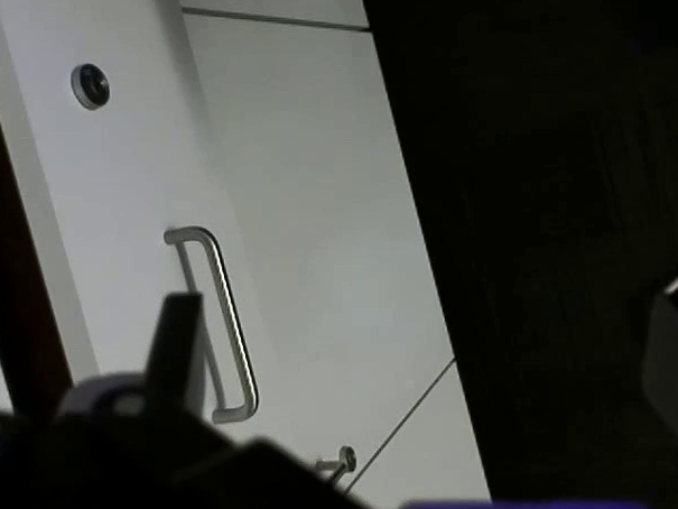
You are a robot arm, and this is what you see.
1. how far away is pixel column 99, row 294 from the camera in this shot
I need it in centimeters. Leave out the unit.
39.3
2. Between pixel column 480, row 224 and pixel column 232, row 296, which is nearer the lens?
pixel column 232, row 296
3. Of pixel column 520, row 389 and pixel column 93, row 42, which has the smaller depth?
pixel column 93, row 42
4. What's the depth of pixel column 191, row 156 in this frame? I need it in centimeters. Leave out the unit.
49.1
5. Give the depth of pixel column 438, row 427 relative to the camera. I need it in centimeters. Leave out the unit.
105.6
